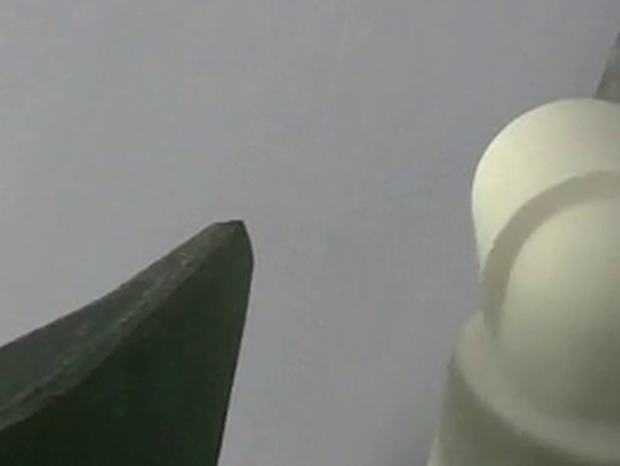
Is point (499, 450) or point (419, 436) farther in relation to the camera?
point (419, 436)

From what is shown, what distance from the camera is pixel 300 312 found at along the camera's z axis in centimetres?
82.8

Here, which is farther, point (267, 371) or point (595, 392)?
point (267, 371)

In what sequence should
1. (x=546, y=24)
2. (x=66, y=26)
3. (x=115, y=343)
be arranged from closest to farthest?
(x=115, y=343) → (x=66, y=26) → (x=546, y=24)

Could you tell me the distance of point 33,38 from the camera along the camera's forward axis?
765 mm

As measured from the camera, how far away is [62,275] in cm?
79.8

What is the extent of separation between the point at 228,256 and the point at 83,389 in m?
0.051

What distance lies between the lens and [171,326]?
12.0 centimetres

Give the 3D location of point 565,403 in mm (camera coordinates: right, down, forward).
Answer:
(32, 22, 114)

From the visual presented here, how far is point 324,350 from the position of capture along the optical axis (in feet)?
2.742

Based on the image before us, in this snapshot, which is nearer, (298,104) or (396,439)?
(298,104)

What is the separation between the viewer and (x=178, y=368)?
12.3 cm

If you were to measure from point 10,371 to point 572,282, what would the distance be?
0.062m

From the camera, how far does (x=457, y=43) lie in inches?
31.83

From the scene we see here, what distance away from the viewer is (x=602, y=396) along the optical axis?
0.112 metres

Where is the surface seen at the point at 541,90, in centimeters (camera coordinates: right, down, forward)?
(21.4, -13.1, 82.6)

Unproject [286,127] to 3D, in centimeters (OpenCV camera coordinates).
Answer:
(-1.9, -9.1, 80.1)

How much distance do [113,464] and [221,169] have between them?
2.305 feet

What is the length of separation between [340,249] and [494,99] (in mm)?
194

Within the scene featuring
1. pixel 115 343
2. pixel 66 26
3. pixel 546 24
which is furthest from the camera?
pixel 546 24

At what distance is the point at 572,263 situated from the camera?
0.111 metres

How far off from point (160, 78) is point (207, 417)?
0.673 meters

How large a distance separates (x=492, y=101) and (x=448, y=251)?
14.3 cm
